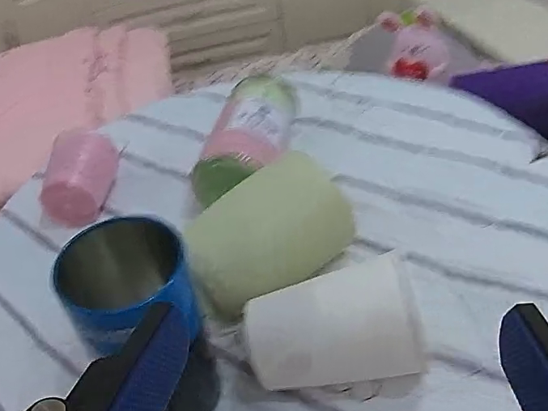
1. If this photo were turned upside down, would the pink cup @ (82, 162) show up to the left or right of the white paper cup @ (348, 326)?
right
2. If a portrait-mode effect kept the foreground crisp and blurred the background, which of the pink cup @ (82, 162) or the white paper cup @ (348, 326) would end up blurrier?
the pink cup
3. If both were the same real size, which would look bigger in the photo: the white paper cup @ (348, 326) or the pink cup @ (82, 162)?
the white paper cup
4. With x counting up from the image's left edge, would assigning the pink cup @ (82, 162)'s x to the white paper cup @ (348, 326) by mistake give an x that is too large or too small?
too small
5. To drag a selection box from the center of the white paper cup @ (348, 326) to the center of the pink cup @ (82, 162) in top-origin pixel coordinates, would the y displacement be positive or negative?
negative
